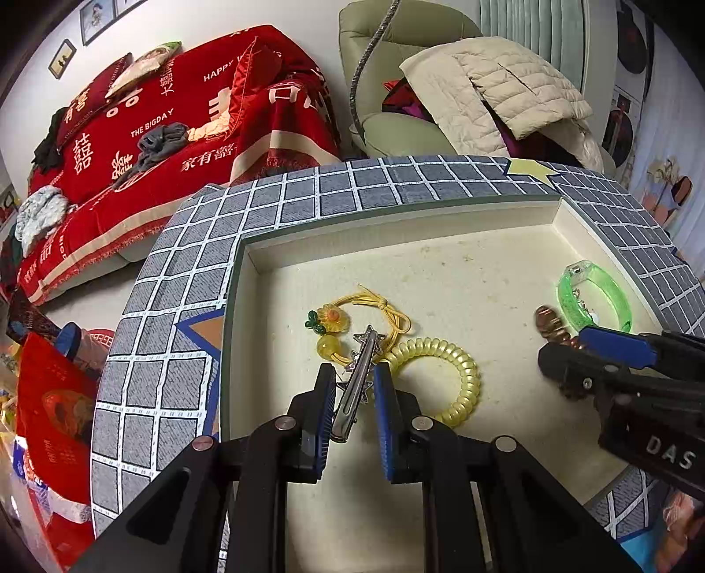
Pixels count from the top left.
### Which sits further from the lens, the spot at pixel 345,119 or the spot at pixel 419,217?
the spot at pixel 345,119

### I want to know how far the spot at pixel 165,126 is from the camera. Roughly is fine.
approx. 821 mm

### Which is nearest the camera out of the spot at pixel 309,304 and the spot at pixel 417,491?
the spot at pixel 417,491

### Which is nearest the camera out of the spot at pixel 258,89 and the spot at pixel 458,393?
the spot at pixel 458,393

### Can you measure the spot at pixel 419,217 to the spot at pixel 458,393? Roughly is fine.
approx. 125 mm

### Compute the norm of the vector from the spot at pixel 417,491 to the spot at pixel 258,89. Roughly is fine.
approx. 1057 mm

